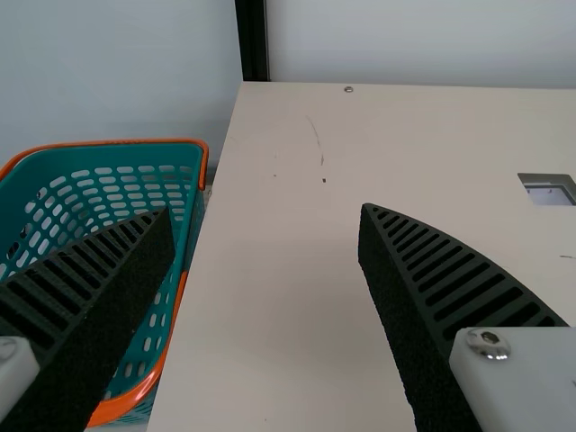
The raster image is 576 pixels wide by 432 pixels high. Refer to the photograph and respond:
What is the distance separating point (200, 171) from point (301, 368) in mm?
284

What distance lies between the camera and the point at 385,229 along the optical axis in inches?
4.46

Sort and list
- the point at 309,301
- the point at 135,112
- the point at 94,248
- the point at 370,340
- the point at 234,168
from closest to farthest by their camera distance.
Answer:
the point at 94,248 < the point at 370,340 < the point at 309,301 < the point at 234,168 < the point at 135,112

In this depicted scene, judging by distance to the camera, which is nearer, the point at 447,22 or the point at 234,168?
the point at 234,168

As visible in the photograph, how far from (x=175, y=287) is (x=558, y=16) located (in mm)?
651

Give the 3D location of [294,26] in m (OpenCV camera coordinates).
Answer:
(0.010, -0.282, 0.536)

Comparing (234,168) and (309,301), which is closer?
(309,301)

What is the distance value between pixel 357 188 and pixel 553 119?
32.9 centimetres

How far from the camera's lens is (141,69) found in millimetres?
600

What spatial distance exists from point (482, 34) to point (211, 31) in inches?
16.63

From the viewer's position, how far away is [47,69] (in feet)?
1.981

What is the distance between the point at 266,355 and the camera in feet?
0.924

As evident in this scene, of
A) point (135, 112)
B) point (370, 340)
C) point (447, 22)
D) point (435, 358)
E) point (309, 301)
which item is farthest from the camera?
point (135, 112)

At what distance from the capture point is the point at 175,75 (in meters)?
0.606

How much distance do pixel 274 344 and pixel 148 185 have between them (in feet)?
1.330

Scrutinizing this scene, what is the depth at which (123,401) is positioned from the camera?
27.6 cm

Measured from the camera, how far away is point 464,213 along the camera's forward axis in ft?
1.235

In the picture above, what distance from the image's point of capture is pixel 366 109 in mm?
507

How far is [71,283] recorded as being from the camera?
0.090 m

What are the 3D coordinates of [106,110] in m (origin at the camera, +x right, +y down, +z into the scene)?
(-0.345, -0.190, 0.662)

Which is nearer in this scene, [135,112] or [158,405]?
[158,405]

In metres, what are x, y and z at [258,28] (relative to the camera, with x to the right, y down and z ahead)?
(-0.042, -0.262, 0.503)

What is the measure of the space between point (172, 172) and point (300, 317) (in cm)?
36.3
